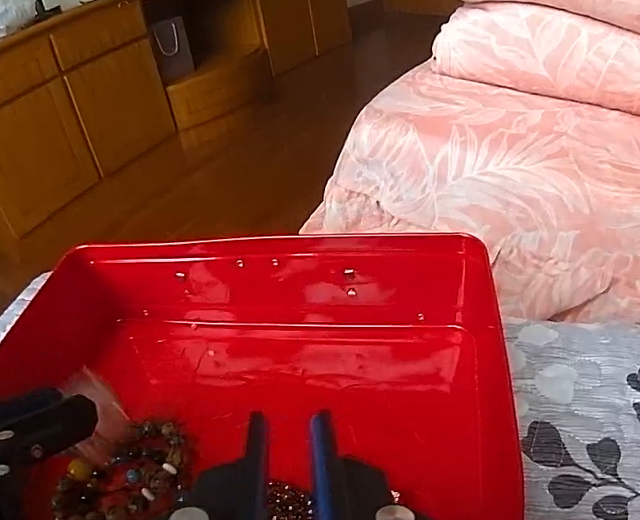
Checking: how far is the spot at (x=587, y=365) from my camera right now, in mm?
240 millimetres
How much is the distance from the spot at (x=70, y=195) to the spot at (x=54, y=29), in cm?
56.6 centimetres
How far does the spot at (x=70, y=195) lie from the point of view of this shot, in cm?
147.1 centimetres
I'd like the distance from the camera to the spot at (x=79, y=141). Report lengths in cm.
144.4 centimetres
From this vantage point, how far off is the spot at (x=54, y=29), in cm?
124.6 centimetres
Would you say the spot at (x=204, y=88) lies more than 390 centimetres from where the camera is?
no
